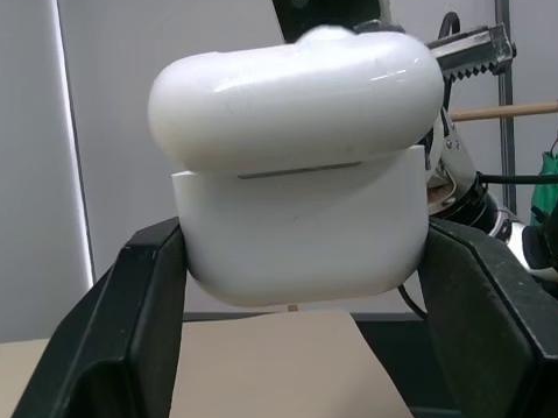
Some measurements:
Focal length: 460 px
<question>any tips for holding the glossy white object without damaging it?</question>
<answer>grip it gently but firmly by its sides, since the smooth surface could slip or get scratched.</answer>
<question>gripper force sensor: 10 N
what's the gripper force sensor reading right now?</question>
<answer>the gripper force sensor reads 10 N.</answer>
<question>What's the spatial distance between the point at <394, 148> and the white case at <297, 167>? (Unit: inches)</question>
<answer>From the point at <394, 148> to the white case at <297, 167> it is 0.7 inches.</answer>
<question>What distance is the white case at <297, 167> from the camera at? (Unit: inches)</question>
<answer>Looking through the camera, the white case at <297, 167> is about 3.2 inches away.</answer>
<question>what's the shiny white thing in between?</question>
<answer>it's between the two black gripper fingers.</answer>
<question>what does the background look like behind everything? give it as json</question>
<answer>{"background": "plain light grey wall or panels"}</answer>
